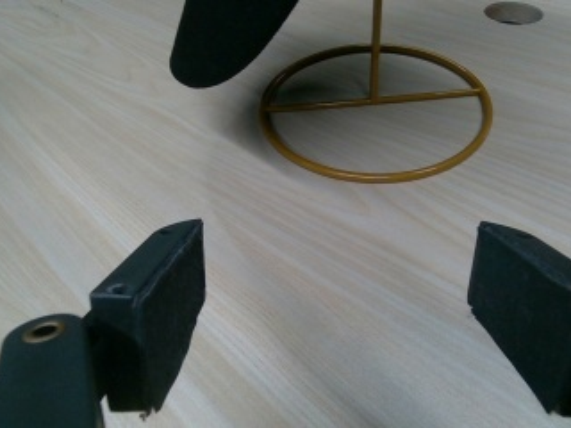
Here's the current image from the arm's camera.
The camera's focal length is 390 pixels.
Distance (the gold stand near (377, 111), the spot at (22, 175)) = 244 millimeters.
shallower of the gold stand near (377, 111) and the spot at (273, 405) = The spot at (273, 405).
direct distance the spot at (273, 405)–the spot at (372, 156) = 154 millimeters.
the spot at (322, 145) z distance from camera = 252 millimeters.
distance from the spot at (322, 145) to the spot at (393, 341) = 134 millimeters.
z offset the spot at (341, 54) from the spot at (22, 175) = 59 millimeters.
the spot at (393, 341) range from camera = 165 millimeters.
